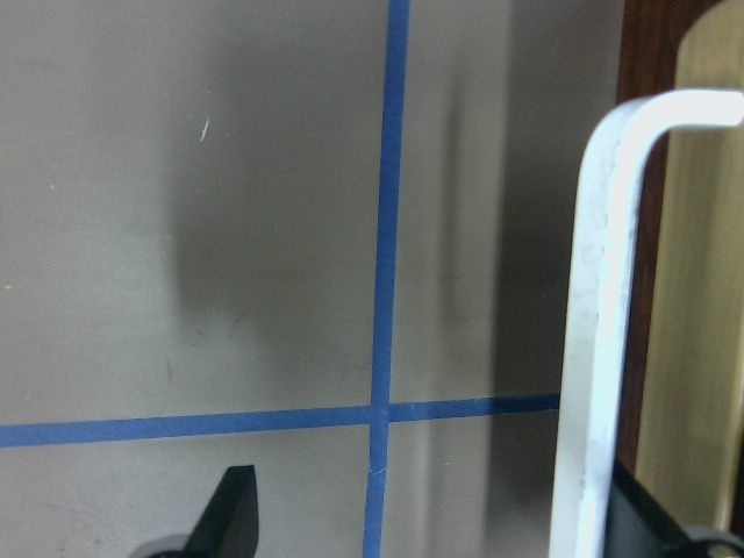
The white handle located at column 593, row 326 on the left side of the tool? nope
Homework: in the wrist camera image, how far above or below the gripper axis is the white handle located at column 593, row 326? Go 0.049m up.
